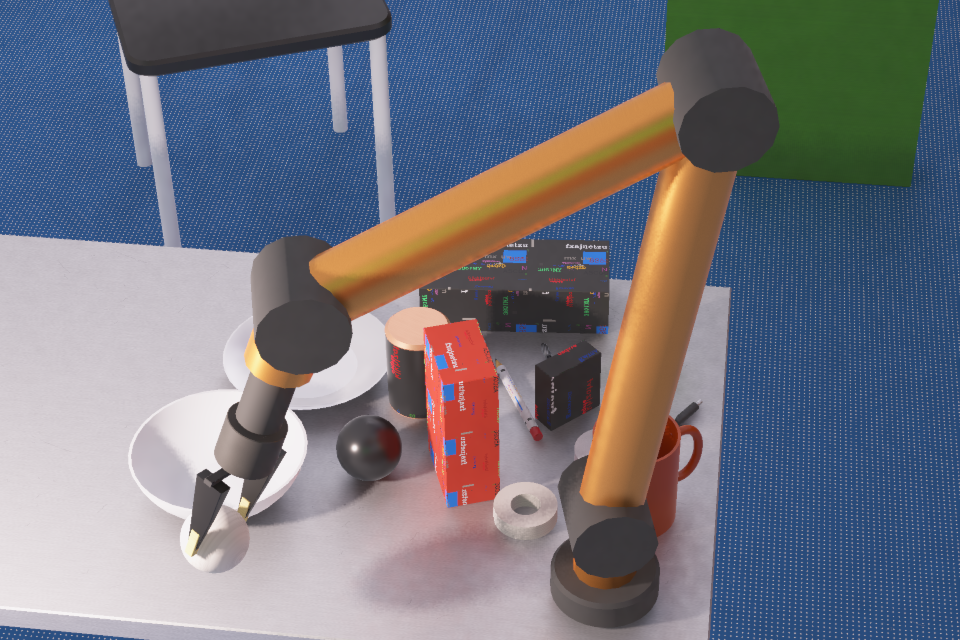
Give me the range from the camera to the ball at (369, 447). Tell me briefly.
Its depth is about 2.09 m.
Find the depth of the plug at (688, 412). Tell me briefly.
It's roughly 2.20 m from the lens.
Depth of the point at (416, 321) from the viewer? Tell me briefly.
Roughly 2.17 m.
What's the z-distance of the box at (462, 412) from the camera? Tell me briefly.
That's 2.02 m.
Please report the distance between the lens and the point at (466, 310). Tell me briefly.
I'd estimate 2.31 m.
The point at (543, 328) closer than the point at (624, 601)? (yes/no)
No
